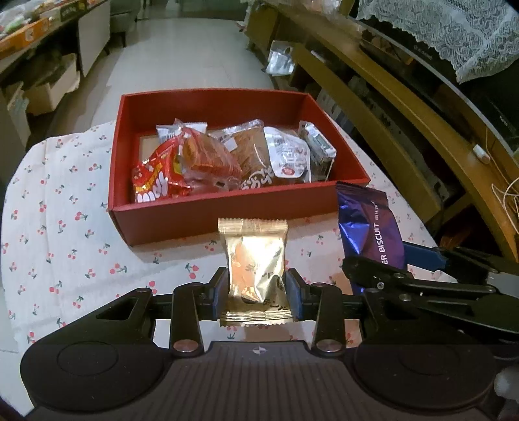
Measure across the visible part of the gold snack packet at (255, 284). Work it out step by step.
Real size: about 7.0 cm
Edge pixels: (254, 219), (256, 324)
Size in pixels = sqrt((256 - 254)^2 + (324 - 219)^2) = 105 px
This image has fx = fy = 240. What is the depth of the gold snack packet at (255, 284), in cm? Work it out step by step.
Depth = focal length * real size / size in pixels = 240 * 7.0 / 105 = 16.0 cm
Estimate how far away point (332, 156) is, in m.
0.29
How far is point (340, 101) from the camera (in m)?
0.54
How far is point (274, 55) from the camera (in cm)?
85.9
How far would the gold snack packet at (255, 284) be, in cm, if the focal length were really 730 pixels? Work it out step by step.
Depth = focal length * real size / size in pixels = 730 * 7.0 / 105 = 48.7 cm
